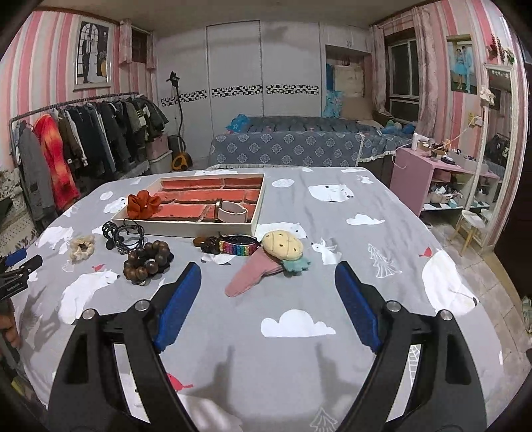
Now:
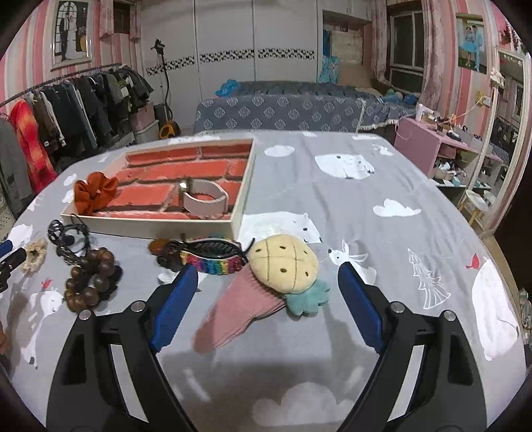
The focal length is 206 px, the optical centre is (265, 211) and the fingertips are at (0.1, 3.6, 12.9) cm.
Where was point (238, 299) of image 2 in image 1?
[255, 264]
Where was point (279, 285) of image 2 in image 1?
[278, 253]
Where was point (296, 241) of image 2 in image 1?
[289, 233]
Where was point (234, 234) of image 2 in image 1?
[252, 233]
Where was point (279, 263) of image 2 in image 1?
[279, 241]
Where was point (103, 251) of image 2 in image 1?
[158, 242]
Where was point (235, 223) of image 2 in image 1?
[253, 228]
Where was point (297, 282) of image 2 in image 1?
[289, 253]
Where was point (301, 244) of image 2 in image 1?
[292, 235]
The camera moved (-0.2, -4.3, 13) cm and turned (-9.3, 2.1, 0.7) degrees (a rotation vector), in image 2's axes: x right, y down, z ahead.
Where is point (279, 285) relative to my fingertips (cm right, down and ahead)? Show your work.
In image 1: (278, 253)
Lens distortion: small
Without the rotation = (278, 253) rotated by (9.3, -2.1, -0.7) degrees = (271, 219)
Disparity in y = 219 - 285 = -66 px
Pixels from centre = 219 - 211 = 8 px
Depth = (focal length * move down - pixels from centre * move ahead) / disparity = (206 * (-4.3) - 8 * 13) / (-66) = (-885.8 - 104) / (-66) = -989.8 / (-66) = 15.0 cm
Right of the camera: about 1.1 cm
Down from the camera: about 5.6 cm
From the fingertips = (right, down, depth) - fingertips = (1.1, 5.6, 15.0) - (0.1, 3.6, 12.9) = (1.0, 2.0, 2.1) cm
Would the fingertips close on that exact spot? no
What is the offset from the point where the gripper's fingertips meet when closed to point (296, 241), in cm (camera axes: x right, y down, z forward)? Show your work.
In image 1: (289, 233)
Lens distortion: small
Without the rotation = (289, 233) rotated by (9.3, -2.1, -0.7) degrees = (281, 199)
Disparity in y = 199 - 241 = -42 px
Pixels from centre = 199 - 211 = -12 px
Depth = (focal length * move down - pixels from centre * move ahead) / disparity = (206 * (-4.3) - (-12) * 13) / (-42) = (-885.8 - (-156)) / (-42) = -729.8 / (-42) = 17.4 cm
Right of the camera = (x - centre x) * depth / focal length = (296 - 265) * 17.4 / 206 = 2.6 cm
Down from the camera = (y - centre y) * depth / focal length = (241 - 211) * 17.4 / 206 = 2.5 cm
From the fingertips = (right, down, depth) - fingertips = (2.6, 2.5, 17.4) - (0.1, 3.6, 12.9) = (2.5, -1.1, 4.5) cm
Would the fingertips close on that exact spot? no
